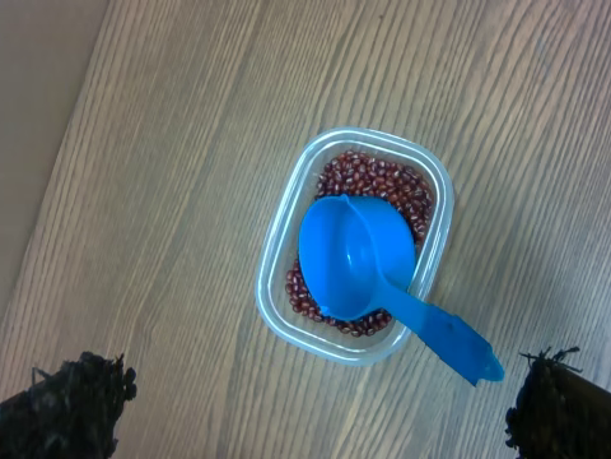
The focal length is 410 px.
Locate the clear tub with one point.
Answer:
[281,242]

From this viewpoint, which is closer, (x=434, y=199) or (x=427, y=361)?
(x=434, y=199)

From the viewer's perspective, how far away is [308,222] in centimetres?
30.7

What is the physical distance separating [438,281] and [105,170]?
1.124 feet

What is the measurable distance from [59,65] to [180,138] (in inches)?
5.73

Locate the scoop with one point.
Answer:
(362, 260)

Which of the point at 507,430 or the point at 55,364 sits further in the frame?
the point at 55,364

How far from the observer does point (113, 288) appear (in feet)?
1.375

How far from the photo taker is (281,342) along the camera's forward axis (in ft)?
1.214

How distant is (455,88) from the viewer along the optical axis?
340mm

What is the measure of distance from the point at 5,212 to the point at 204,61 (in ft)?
0.802

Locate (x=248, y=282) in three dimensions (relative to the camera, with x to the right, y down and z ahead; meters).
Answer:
(-0.051, 0.048, 0.382)

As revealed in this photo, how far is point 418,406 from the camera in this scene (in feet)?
1.104

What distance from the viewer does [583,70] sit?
1.031ft

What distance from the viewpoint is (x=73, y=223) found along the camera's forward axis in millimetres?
436

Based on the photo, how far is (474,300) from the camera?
329 mm

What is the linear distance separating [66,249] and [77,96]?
0.530ft

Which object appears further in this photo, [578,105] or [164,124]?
[164,124]

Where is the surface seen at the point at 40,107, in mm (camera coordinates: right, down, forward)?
(-261, -120, 416)
